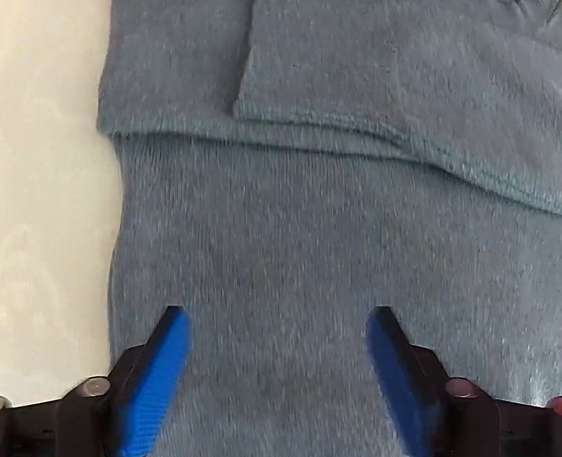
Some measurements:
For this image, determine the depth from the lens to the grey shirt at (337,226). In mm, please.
182 millimeters
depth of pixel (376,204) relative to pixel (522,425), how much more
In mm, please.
121 millimeters
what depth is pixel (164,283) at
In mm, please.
168 millimeters
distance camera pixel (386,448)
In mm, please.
170 millimeters
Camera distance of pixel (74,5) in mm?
187 millimeters
